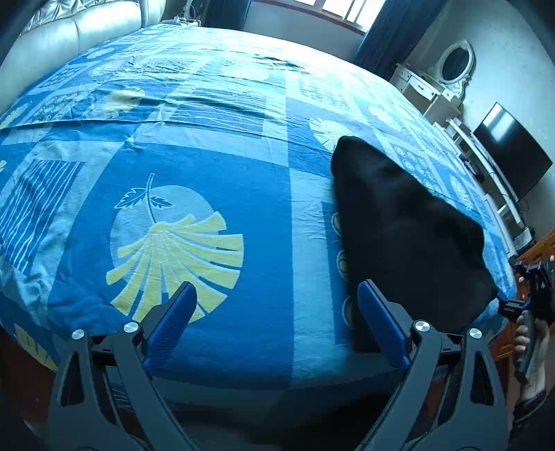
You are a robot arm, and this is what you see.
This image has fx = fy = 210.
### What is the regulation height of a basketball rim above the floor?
10 feet (about 3.05 metres).

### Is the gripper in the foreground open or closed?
The gripper is open.

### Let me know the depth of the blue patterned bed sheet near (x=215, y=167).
around 241 mm

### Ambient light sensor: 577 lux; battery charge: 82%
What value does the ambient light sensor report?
The ambient light sensor reports 577 lux.

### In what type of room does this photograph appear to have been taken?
A bedroom.

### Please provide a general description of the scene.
A bed covered with a blue sheet bearing pale yellow leaf motifs fills most of the view, and a black cloth lies near its edge. Gripper jaws with blue pads appear in the foreground, and a hand holding a similar device is visible at the right. A television, white furniture with an oval mirror, and dark blue curtains can be seen in the background.

